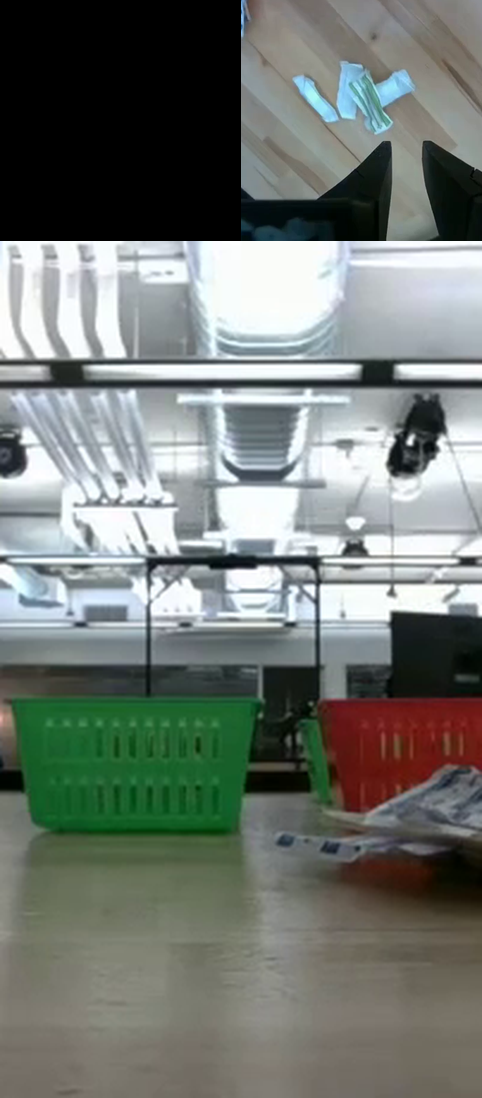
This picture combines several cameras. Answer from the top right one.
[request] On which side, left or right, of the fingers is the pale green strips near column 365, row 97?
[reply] Left.
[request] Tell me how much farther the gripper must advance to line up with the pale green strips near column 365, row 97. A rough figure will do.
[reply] Approximately 10 cm.
